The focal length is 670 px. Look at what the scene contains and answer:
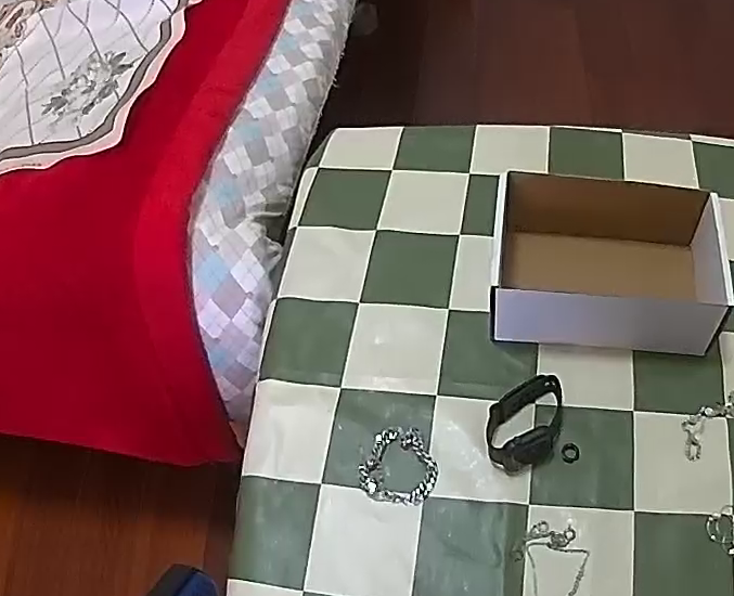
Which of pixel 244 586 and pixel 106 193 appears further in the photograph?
pixel 106 193

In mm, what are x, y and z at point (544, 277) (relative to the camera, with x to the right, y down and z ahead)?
(147, -18, 539)

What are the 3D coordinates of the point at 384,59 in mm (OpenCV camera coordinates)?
(24, -562, 1498)

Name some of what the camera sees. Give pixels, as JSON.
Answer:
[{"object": "open cardboard box", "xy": [608, 279]}, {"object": "black band", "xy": [524, 423]}, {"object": "chunky silver bracelet", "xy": [397, 465]}]

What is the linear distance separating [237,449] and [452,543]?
357mm

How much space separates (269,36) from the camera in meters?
0.78

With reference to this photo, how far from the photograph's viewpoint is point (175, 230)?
1.892 feet

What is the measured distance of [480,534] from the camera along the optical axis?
1.399 ft

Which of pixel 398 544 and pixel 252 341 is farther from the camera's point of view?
pixel 252 341

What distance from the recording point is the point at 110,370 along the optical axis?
653 millimetres

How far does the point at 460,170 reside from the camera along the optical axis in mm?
628

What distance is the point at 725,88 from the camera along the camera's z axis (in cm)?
132.8

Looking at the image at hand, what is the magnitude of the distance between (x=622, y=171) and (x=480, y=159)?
0.14m

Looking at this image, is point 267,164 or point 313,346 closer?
point 313,346

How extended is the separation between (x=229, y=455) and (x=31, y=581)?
48.5cm

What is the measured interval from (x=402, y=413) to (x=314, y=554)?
123mm

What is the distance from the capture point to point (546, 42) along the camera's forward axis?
1475 millimetres

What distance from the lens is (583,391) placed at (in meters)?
0.47
